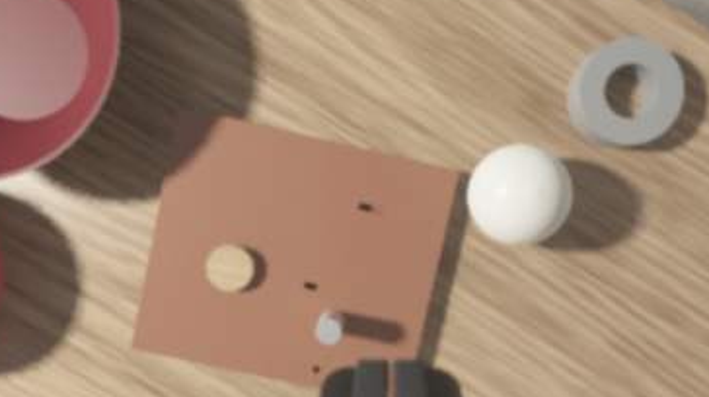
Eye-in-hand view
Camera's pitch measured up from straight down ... 3 degrees
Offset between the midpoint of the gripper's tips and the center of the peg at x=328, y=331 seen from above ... 3.8cm
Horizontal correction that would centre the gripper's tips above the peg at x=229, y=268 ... 8.8cm
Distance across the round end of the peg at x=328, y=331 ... 1.4cm
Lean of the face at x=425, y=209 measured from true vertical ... 90 degrees
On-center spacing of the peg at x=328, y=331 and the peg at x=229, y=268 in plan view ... 6.8cm
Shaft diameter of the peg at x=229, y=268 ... 2.7cm
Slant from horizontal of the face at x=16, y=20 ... 0 degrees
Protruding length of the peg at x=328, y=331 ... 3.1cm
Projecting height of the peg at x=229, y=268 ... 0.7cm
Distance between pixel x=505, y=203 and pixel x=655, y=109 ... 11.5cm
